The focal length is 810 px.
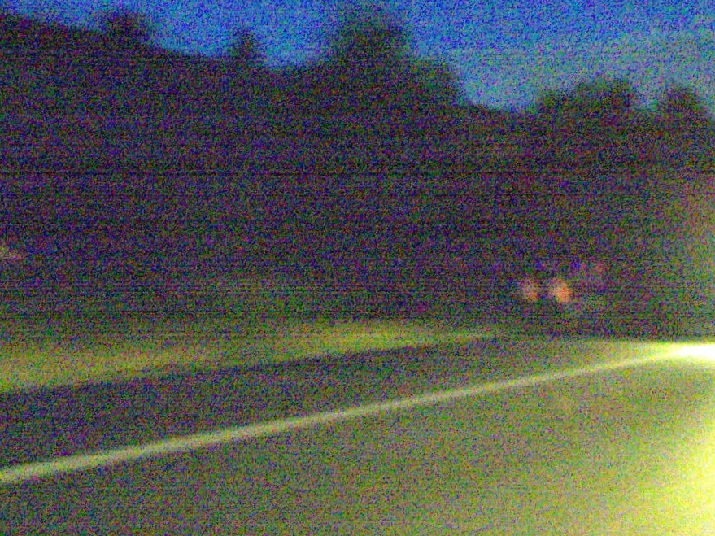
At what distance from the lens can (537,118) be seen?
37083 millimetres

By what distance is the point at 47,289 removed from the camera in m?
13.2

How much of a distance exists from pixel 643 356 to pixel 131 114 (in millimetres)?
16505

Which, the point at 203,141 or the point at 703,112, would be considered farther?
the point at 703,112

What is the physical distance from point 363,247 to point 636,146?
1035 inches

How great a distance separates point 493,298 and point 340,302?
560 centimetres

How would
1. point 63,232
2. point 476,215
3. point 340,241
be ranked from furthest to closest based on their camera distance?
1. point 476,215
2. point 340,241
3. point 63,232

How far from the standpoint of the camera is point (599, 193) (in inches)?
1323

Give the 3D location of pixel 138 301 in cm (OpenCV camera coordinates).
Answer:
(-381, 56, 1372)

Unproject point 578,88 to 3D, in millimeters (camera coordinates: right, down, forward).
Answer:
(16867, -13406, 64436)

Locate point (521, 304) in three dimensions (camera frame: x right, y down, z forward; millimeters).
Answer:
(3682, 793, 18928)

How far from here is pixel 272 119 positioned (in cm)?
2896

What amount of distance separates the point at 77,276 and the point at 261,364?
222 inches

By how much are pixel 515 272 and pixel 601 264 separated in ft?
16.0

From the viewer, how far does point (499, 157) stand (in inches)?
1173

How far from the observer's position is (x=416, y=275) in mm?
20440

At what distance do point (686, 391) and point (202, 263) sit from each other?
32.8 feet

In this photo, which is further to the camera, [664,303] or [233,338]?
[664,303]

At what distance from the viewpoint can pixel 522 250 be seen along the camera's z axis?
85.2 feet

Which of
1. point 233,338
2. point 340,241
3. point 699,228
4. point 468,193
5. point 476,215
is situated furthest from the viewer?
point 699,228

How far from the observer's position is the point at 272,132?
27883 millimetres

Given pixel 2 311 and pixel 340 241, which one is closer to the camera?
pixel 2 311

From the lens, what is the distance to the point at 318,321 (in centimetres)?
1318
